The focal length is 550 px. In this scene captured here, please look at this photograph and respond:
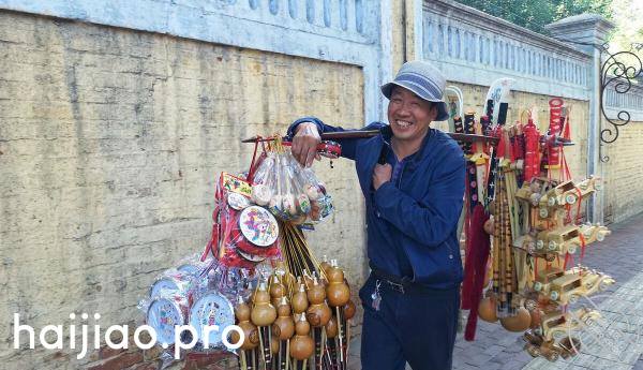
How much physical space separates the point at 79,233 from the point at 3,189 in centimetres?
46

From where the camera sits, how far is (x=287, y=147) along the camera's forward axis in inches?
102

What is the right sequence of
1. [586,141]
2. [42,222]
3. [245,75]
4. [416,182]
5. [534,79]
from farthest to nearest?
[586,141] → [534,79] → [245,75] → [42,222] → [416,182]

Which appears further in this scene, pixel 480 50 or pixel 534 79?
pixel 534 79

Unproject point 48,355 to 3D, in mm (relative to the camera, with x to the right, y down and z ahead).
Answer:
(-1463, 914, 2977)

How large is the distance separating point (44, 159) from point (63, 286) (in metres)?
0.70

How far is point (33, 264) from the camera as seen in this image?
9.43 ft

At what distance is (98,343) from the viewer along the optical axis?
3.20 meters

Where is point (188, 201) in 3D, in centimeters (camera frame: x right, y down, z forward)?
(-87, 10, 362)

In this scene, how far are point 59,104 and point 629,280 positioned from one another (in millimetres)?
6568

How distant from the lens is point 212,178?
3773mm

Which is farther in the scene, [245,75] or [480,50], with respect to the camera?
[480,50]

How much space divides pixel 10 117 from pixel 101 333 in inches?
51.4

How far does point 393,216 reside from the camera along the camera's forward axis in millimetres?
2277

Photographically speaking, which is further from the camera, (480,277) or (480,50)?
(480,50)

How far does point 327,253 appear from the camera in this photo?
4707 mm

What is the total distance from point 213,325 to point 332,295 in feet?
1.82

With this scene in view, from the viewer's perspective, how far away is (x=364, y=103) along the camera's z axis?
4941mm

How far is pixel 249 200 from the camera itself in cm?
240

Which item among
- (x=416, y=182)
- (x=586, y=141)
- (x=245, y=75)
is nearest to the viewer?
(x=416, y=182)

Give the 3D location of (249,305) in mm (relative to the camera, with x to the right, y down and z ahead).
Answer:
(-313, 519, 2400)

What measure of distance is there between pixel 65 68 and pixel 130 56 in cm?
39

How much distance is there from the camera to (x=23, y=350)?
2865mm
